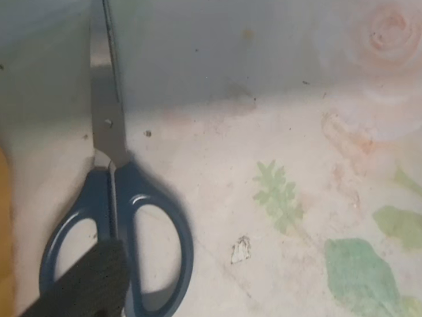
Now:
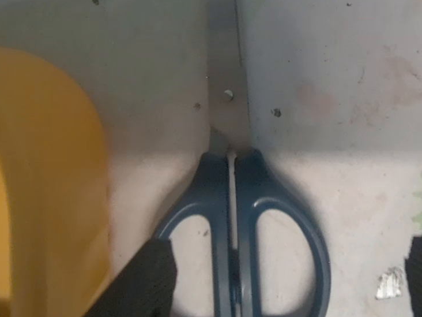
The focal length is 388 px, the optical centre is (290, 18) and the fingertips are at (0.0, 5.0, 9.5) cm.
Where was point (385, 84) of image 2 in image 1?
[226, 102]
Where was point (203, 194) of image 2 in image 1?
[89, 202]
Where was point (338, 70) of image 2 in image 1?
[192, 96]
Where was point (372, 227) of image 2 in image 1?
[224, 208]
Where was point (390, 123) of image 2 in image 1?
[232, 130]
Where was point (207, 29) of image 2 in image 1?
[91, 79]
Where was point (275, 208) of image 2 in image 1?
[148, 204]
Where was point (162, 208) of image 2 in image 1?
[58, 220]
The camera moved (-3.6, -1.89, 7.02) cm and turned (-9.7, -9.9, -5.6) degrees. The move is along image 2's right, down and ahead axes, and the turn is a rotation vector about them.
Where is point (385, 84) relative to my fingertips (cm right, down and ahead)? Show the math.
Same point in image 1: (226, 102)
Lens distortion: small
Without the rotation = (226, 102) rotated by (9.7, 9.9, 5.6) degrees = (290, 31)
Shift in x = 290 − 385 = -95 px
Pixels from centre = 290 − 290 = 0 px
Depth = (focal length × move right − pixels from centre × move ahead) / shift = (388 × (-3.6) − 0 × 7.02) / (-95) = (-1396.8 − 0) / (-95) = -1396.8 / (-95) = 14.7 cm
Right of the camera ≈ 3.6 cm
Down from the camera ≈ 2.3 cm
From the fingertips = (right, down, depth) − fingertips = (3.6, 2.3, 14.7) − (0.0, 5.0, 9.5) = (3.6, -2.7, 5.2) cm
If I closed now, would that point be between the fingertips? no
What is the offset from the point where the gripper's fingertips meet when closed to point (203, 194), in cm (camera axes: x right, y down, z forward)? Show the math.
Same point in image 1: (89, 202)
Lens distortion: small
Without the rotation = (89, 202) rotated by (9.7, 9.9, 5.6) degrees = (165, 103)
Shift in y = 103 − 194 = -91 px
Pixels from centre = 103 − 18 = 85 px
Depth = (focal length × move down − pixels from centre × move ahead) / shift = (388 × (-1.89) − 85 × 7.02) / (-91) = (-733.32 − 596.7) / (-91) = -1330.02 / (-91) = 14.6 cm
Right of the camera ≈ -3.3 cm
Down from the camera ≈ 6.2 cm
From the fingertips = (right, down, depth) − fingertips = (-3.3, 6.2, 14.6) − (0.0, 5.0, 9.5) = (-3.3, 1.2, 5.1) cm
If I closed now, would that point be between the fingertips? no
